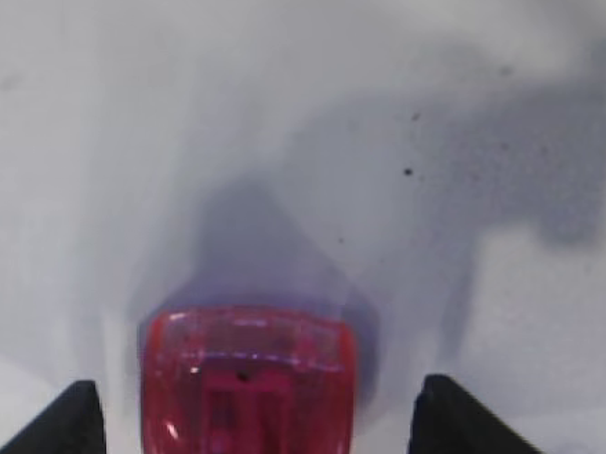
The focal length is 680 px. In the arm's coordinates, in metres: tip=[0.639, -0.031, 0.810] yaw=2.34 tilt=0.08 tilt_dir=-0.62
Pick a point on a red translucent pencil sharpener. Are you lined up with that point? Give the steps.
Red translucent pencil sharpener: at (249, 391)
Spot straight below the gripper: (252, 396)
Offset right in the image ≈ 0.000 m
Offset up in the image ≈ 0.004 m
Image right, in the arm's axes = (cos(yaw), sin(yaw)) = (cos(2.34), sin(2.34)) = (-0.696, 0.718)
Image up, in the arm's axes = (-sin(yaw), cos(yaw)) = (-0.718, -0.696)
Move = offset right * image right + offset up * image up = 0.000 * (-0.696, 0.718) + 0.004 * (-0.718, -0.696) = (-0.003, -0.003) m
Target = tip + move = (0.639, -0.031) + (-0.003, -0.003) = (0.636, -0.034) m
Length of the move = sqrt((-0.003)^2 + (-0.003)^2) = 0.004 m
Lined up (within 0.02 m)? 0.004 < 0.02, so yes
